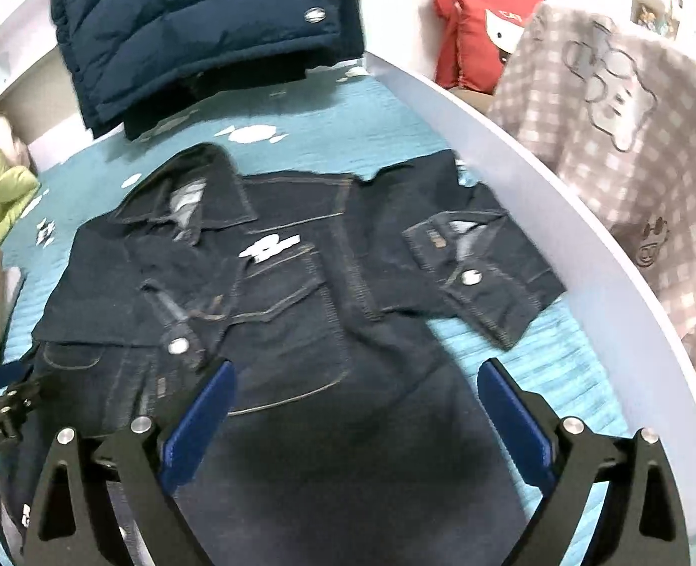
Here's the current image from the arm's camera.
Query: How far off is the surface at (124, 141) from the surface at (338, 297)?
1) 32.0 inches
2) 54.4 inches
Result: 1)
Query: is the surface at (492, 73) more distant from the lens than the surface at (511, 419)
1) No
2) Yes
Result: 2)
Query: Which is farther away in this picture, the surface at (119, 141) or the surface at (338, 297)?
1) the surface at (119, 141)
2) the surface at (338, 297)
Result: 1)
Query: Between the surface at (124, 141) and the surface at (296, 241), which is further from where the shot was taken?
1) the surface at (124, 141)
2) the surface at (296, 241)
Result: 1)
Query: The surface at (256, 139) is how far from the camera?
1) 11.4 inches
2) 18.9 inches
Result: 2)
Query: Report the point-to-point distance between the surface at (296, 241) and the surface at (256, 139).
1) 21.8 inches
2) 11.9 inches
3) 6.5 inches
Result: 2)
Query: Please determine how far apart the surface at (119, 141) and the surface at (492, 73) are.
1) 40.6 inches
2) 8.4 inches
3) 89.1 inches
4) 18.5 inches
Result: 1)
